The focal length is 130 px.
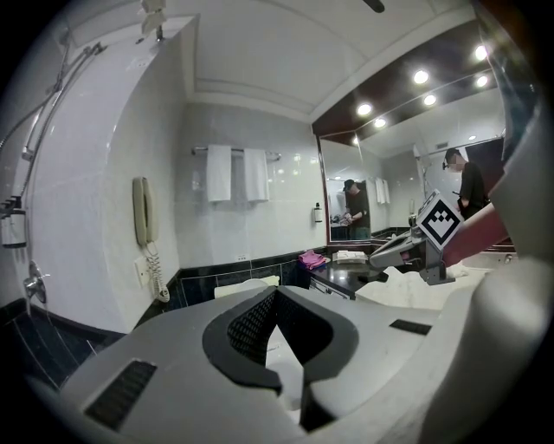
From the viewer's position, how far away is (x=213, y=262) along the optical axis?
766mm

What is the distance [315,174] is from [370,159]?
60.0 cm

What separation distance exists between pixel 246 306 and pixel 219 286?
87.1 cm

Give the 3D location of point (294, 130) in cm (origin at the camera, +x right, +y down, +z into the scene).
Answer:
(17.2, -82.0, 104.6)

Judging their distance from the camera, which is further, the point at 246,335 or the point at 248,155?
the point at 248,155

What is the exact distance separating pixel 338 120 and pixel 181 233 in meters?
1.542

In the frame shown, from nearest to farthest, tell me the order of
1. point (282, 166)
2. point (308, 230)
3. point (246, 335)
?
point (246, 335)
point (282, 166)
point (308, 230)

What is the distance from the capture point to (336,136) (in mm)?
1087

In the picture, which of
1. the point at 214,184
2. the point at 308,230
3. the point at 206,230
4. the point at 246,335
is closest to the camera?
the point at 246,335

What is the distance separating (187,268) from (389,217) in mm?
1932

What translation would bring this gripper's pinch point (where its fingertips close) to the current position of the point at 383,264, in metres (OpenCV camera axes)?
(0.208, 0.035, 0.102)

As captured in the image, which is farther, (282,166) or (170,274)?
(282,166)

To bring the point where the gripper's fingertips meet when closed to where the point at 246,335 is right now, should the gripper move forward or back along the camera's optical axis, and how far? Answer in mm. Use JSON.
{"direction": "back", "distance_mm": 45}

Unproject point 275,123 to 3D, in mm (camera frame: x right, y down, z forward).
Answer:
(-1, -831, 969)

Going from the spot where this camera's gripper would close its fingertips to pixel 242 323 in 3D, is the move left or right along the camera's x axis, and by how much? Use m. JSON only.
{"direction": "left", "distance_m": 0.027}

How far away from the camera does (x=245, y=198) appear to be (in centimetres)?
85.7

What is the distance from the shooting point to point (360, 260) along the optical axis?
2.769ft

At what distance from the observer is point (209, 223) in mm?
762

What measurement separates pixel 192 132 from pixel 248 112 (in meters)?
0.468

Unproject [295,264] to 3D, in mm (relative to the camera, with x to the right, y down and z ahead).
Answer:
(157, 351, 1007)

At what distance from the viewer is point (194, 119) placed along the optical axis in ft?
2.326

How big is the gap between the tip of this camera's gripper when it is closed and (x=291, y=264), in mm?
933

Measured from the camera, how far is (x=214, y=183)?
69.7 centimetres

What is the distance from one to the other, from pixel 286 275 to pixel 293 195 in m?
0.625

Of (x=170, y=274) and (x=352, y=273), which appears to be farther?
(x=352, y=273)

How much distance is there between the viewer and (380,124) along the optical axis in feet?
2.811

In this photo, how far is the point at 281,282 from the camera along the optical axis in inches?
37.69
